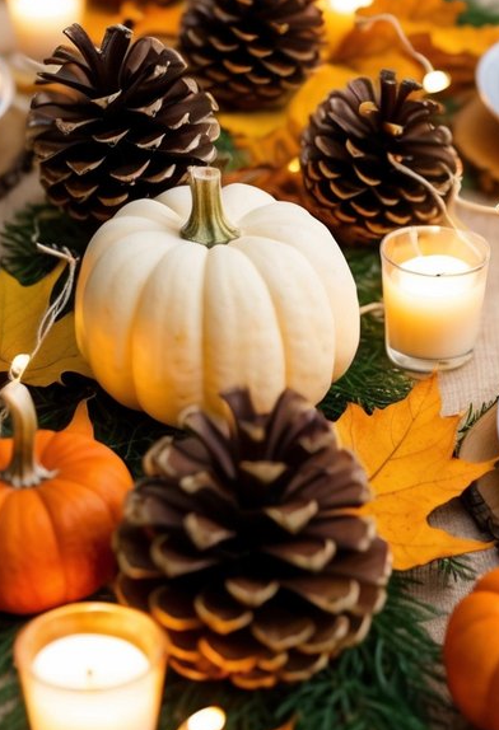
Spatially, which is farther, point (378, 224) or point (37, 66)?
point (37, 66)

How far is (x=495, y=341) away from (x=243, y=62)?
13.3 inches

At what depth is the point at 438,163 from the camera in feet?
3.82

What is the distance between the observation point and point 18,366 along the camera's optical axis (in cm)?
108

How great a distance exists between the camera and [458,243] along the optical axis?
1115 millimetres

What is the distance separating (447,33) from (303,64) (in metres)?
0.16

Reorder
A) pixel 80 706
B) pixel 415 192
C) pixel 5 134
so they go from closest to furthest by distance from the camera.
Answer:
pixel 80 706, pixel 415 192, pixel 5 134

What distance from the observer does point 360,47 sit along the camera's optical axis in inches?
57.0

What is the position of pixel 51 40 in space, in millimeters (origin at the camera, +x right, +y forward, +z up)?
(-167, 1423, 274)

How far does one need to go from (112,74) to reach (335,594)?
463 mm

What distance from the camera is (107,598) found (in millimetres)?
957

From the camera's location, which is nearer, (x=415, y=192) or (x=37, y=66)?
(x=415, y=192)

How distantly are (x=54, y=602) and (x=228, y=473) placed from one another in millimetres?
148

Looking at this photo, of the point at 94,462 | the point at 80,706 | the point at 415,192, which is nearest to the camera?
the point at 80,706

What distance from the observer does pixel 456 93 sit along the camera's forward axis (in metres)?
1.44

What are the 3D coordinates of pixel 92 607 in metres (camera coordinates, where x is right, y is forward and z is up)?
(-0.07, 0.83, -0.11)

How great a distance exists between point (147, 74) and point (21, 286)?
6.6 inches

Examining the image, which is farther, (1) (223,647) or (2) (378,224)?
(2) (378,224)

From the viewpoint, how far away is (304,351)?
102cm

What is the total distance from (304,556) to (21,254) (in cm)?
47

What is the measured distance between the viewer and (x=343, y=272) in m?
1.05

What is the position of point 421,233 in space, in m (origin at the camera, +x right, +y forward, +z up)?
(0.11, 1.13, 0.09)

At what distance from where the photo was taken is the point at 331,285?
104 cm
